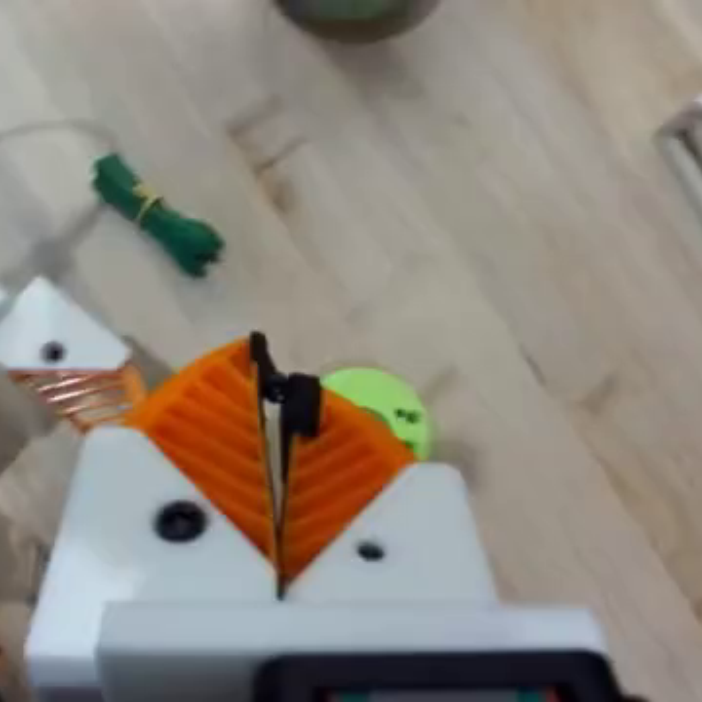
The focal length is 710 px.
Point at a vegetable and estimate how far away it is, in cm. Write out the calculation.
Location: (155, 211)
Endpoints: (95, 159), (214, 263)
Size in the image = sqrt((214 - 95)^2 + (263 - 159)^2) = 158 px
Physical size ≈ 10.2 cm
Distance from the camera = focal length * physical size / size in the image = 710 * 10.2 / 158 = 45.8 cm
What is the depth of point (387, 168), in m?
0.49
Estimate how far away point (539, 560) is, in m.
0.46
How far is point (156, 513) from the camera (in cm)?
13.8
